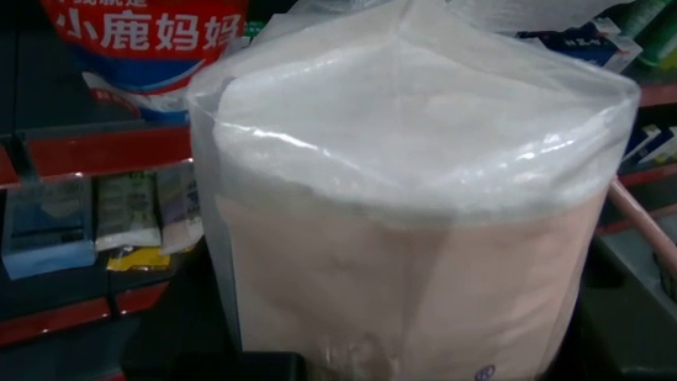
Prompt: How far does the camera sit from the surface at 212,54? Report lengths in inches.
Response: 13.5 in

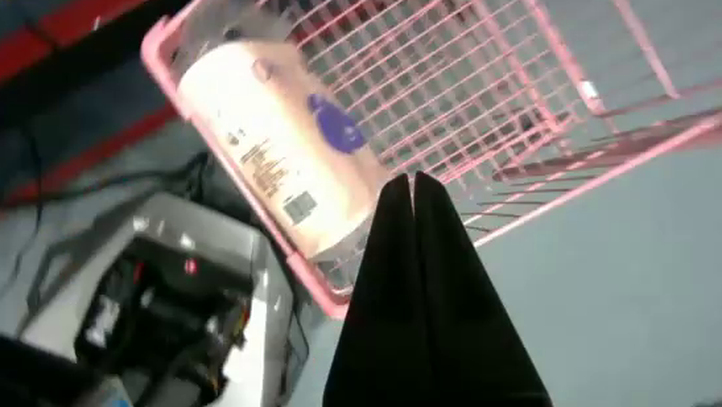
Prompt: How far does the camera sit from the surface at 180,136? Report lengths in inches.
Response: 39.1 in

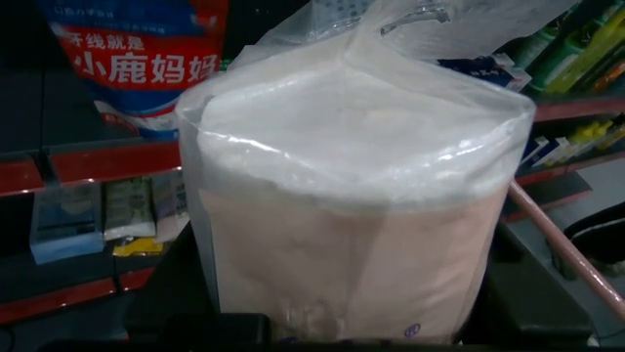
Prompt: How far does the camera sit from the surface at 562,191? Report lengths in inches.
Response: 59.6 in

